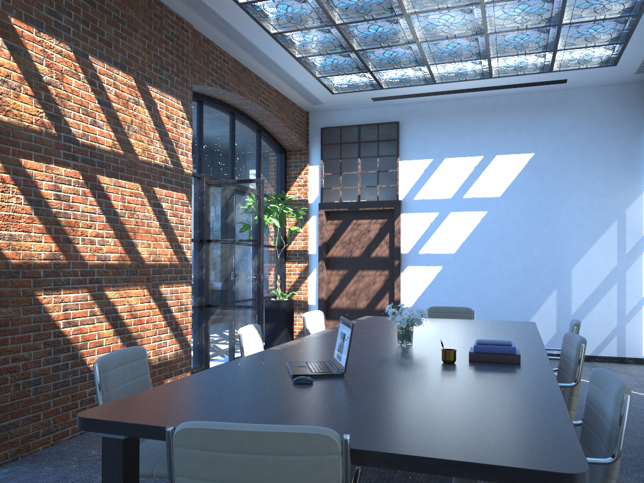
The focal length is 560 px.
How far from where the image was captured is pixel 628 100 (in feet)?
26.1

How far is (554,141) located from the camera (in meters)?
8.26

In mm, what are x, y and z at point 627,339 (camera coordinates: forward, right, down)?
(7939, 4350, 1085)

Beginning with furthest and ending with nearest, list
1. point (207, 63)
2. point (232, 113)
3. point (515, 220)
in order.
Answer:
point (515, 220), point (232, 113), point (207, 63)

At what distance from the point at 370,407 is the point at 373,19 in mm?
4864

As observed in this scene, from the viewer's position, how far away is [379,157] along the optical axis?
9078 millimetres

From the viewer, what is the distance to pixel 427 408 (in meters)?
2.25

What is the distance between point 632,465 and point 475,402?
2314mm

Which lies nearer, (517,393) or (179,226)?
(517,393)

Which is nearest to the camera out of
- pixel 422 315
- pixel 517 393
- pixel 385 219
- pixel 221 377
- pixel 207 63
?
pixel 517 393

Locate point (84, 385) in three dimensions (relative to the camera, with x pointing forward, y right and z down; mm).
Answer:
(4559, -1942, 999)

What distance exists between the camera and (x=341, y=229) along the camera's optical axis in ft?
30.8

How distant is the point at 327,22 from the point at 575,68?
141 inches

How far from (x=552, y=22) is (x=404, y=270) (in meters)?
4.19

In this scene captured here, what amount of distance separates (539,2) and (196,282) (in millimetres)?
4940

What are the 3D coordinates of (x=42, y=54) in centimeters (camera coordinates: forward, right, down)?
(414, -208, -156)

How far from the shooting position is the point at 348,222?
9356mm

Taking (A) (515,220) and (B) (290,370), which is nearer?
(B) (290,370)

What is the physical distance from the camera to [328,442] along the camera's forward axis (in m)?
1.59

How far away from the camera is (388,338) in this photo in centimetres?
443

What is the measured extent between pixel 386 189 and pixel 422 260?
1293 mm

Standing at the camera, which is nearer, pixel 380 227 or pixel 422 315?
pixel 422 315

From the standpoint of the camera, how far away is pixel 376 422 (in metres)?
2.04
